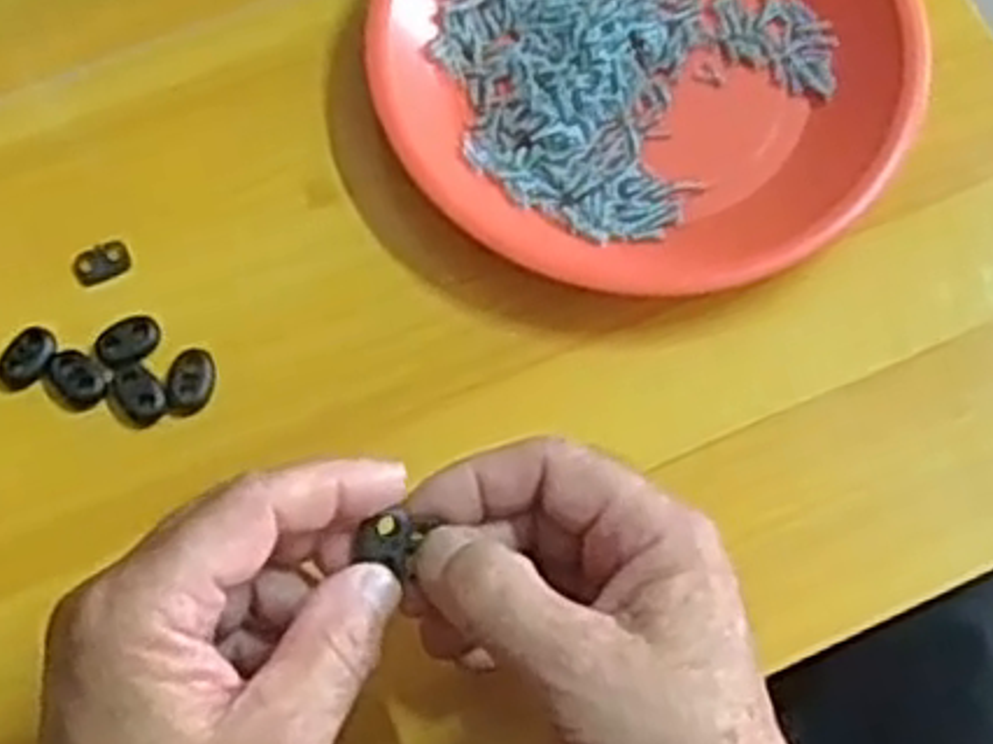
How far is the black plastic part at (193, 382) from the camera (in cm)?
47.4
